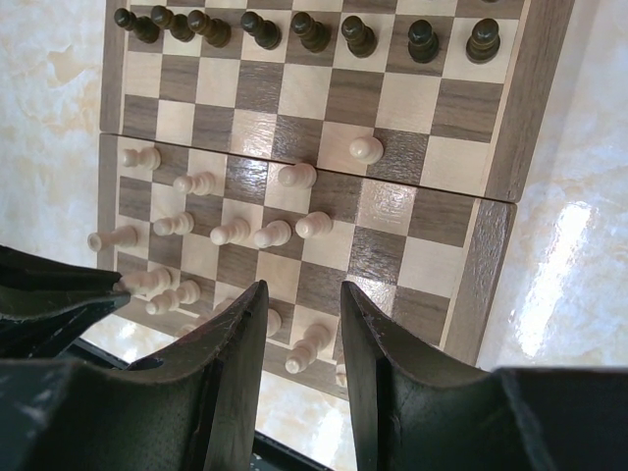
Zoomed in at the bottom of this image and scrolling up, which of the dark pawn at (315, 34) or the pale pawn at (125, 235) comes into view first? the pale pawn
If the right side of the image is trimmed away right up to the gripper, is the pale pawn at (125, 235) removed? no
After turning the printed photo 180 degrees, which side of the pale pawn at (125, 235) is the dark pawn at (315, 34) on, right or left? left
